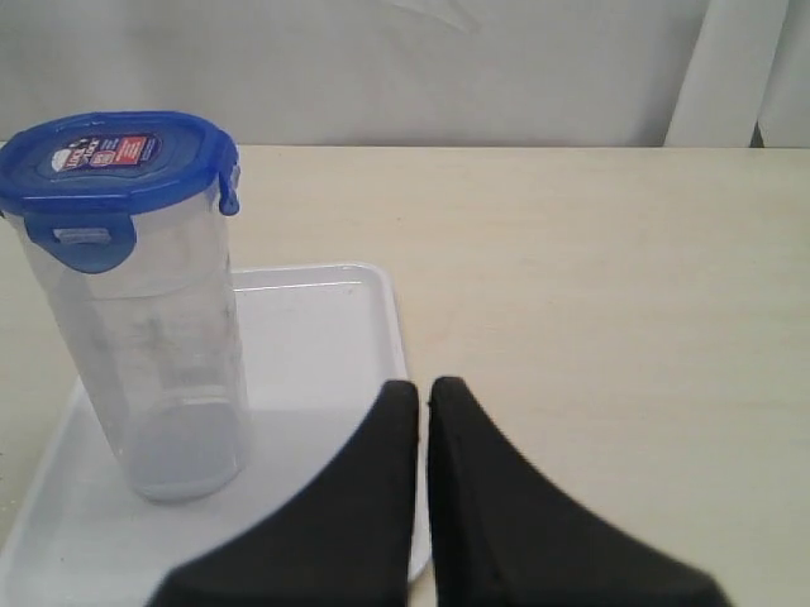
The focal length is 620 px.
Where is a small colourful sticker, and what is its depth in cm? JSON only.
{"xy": [96, 152], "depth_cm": 25.0}
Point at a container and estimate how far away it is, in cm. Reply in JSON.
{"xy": [117, 201], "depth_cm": 22.1}
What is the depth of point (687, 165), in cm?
66.5
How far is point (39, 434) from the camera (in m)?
0.338
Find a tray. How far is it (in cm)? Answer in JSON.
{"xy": [89, 544], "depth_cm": 29.4}
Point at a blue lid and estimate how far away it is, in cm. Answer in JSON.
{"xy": [77, 173], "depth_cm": 23.4}
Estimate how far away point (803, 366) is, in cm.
40.0
